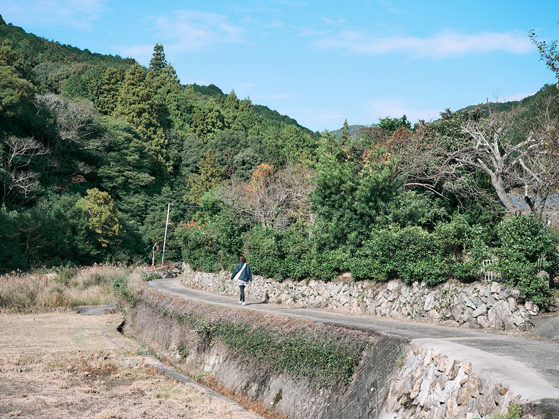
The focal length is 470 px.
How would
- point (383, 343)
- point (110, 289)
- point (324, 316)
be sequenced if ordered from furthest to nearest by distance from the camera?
point (110, 289) → point (324, 316) → point (383, 343)

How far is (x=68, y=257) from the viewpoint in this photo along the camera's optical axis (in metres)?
40.7

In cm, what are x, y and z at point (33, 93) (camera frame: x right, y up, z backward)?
(-2316, 1092, -4348)

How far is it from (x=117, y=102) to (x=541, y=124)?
188 ft

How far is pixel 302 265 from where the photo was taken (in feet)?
52.9

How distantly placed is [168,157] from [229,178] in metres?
11.3

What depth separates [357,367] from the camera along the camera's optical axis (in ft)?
26.1

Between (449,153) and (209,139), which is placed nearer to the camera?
(449,153)

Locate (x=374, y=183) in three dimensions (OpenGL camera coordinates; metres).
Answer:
(3.03, 0.84, -14.81)

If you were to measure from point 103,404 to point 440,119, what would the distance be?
15408 millimetres

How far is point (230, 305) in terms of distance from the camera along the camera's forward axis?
50.5 feet

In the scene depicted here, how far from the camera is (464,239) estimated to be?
11.1m

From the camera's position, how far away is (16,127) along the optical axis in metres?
42.0

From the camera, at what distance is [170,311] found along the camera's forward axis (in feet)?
53.0

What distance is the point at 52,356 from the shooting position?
39.7 feet

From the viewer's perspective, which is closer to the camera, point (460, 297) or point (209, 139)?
point (460, 297)

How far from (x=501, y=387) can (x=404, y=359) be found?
2.28m

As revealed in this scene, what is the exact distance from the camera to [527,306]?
918 centimetres

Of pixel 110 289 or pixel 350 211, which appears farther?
pixel 110 289

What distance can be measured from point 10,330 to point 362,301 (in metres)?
12.4

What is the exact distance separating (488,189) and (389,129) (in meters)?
5.20

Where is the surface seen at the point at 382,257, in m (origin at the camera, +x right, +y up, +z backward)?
(2.80, -1.32, -12.67)

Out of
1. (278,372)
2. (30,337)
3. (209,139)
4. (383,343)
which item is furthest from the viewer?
(209,139)
